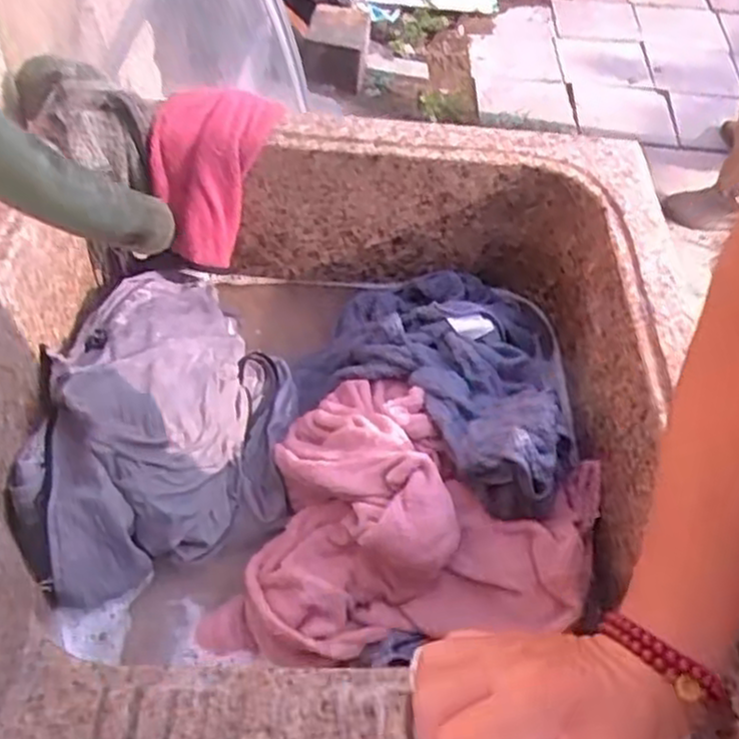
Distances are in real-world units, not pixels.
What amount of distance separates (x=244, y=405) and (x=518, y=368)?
234 mm

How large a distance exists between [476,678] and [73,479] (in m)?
0.339

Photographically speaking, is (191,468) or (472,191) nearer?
(191,468)

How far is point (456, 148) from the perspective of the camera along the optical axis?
673 millimetres

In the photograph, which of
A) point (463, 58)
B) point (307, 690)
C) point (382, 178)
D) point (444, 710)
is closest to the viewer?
point (444, 710)

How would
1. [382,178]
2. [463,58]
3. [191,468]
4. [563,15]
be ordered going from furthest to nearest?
[563,15], [463,58], [382,178], [191,468]

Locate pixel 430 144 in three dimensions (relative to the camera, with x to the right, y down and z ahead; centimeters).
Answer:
(5.3, -19.5, 67.1)

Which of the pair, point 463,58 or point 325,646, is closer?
point 325,646

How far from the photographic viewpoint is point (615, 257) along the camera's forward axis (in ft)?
1.985

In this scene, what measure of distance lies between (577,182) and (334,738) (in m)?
0.484

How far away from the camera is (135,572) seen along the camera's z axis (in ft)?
1.866

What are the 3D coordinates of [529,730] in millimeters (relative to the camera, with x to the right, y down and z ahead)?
(70, 158, 337)

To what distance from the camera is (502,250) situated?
742 millimetres

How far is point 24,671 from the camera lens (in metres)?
0.444

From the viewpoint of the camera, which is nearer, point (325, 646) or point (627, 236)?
point (325, 646)

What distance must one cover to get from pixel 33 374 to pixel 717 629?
0.488m

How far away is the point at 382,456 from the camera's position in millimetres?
567

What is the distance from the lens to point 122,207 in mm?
242

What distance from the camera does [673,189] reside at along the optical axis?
6.626ft

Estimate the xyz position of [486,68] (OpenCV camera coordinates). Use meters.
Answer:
(0.334, -0.860, 2.207)

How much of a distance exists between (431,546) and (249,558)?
15.5 cm

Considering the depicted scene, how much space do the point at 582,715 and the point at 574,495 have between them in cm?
27.8

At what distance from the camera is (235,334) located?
71.8 centimetres
